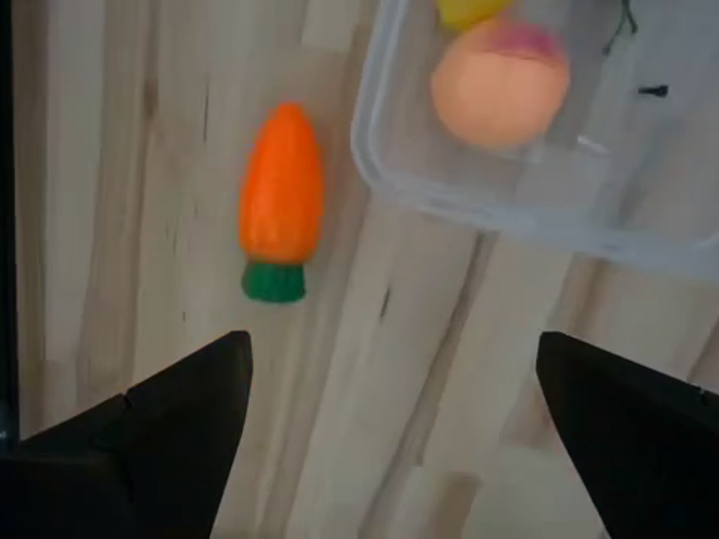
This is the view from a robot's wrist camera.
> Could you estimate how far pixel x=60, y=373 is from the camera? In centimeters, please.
26.5 centimeters
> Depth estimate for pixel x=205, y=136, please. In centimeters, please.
22.2 centimeters
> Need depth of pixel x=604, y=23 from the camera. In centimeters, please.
20.8 centimeters
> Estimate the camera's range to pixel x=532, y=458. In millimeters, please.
291 millimeters
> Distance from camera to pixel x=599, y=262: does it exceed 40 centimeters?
No
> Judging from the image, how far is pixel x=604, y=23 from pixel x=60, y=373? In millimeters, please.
321 millimeters
